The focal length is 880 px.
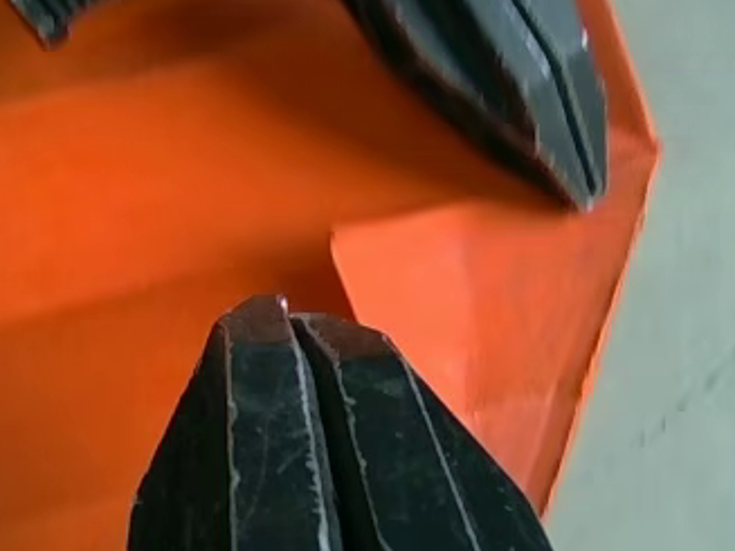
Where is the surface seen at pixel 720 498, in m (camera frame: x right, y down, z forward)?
(0.052, 0.033, 0.141)

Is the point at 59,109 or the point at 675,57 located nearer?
the point at 59,109

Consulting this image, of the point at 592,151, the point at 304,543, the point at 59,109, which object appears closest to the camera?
the point at 304,543

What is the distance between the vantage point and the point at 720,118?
0.179 m

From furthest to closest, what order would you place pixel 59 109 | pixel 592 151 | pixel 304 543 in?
pixel 592 151, pixel 59 109, pixel 304 543

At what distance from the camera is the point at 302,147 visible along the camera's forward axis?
0.488ft

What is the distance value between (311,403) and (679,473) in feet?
0.285

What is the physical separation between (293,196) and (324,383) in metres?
0.068

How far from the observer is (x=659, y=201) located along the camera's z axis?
167 mm

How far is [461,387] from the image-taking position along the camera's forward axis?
0.460ft

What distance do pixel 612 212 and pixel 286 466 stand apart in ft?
0.361

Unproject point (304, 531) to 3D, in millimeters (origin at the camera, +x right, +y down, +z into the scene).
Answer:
(-5, 18, 62)

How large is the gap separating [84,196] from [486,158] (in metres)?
0.071

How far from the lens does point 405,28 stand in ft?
0.463

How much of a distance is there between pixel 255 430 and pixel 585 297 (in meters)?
0.095

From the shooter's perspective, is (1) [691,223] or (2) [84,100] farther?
(1) [691,223]

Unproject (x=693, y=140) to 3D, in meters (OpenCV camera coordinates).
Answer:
(0.061, -0.026, 0.175)

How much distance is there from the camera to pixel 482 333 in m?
0.146

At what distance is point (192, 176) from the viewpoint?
0.135 meters

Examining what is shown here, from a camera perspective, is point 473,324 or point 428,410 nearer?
point 428,410

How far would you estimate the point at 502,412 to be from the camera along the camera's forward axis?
140mm

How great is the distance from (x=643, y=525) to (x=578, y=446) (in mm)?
14

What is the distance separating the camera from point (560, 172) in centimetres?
15.4
